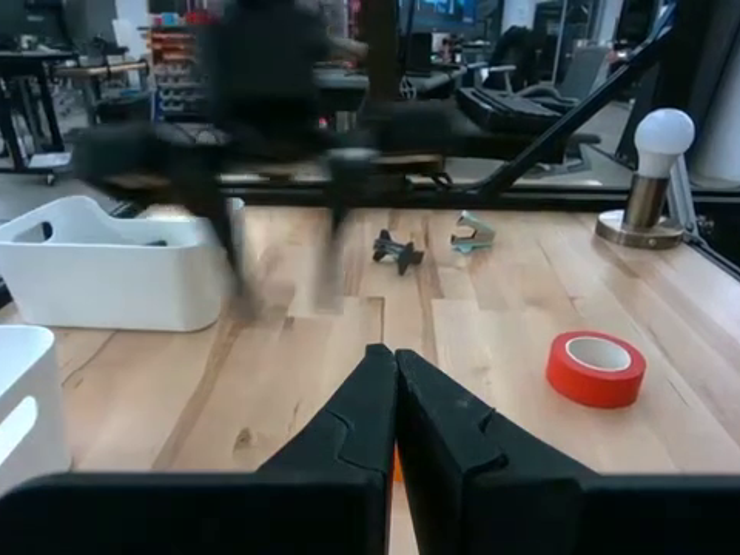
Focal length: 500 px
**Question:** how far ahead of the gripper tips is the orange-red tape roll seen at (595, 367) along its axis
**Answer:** ~24.4 centimeters

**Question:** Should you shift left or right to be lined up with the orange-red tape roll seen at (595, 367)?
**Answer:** right

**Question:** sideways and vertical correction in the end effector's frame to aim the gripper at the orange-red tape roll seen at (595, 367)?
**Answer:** right 18.1 centimeters; down 13.8 centimeters

